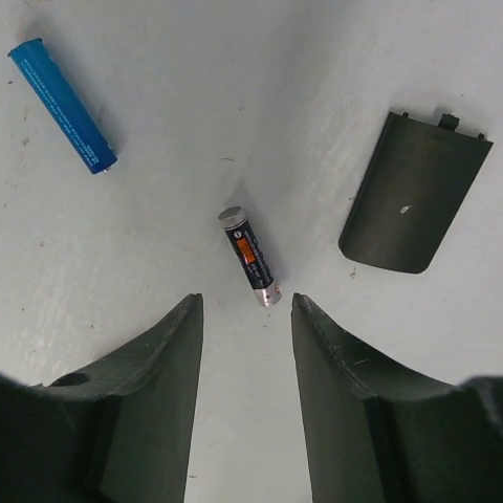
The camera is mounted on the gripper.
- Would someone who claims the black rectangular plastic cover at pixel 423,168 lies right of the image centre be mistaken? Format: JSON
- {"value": "no"}
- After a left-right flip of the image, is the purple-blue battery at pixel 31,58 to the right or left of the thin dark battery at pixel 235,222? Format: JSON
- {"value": "right"}
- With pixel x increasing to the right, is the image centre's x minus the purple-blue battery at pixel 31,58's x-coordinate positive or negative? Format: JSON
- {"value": "positive"}
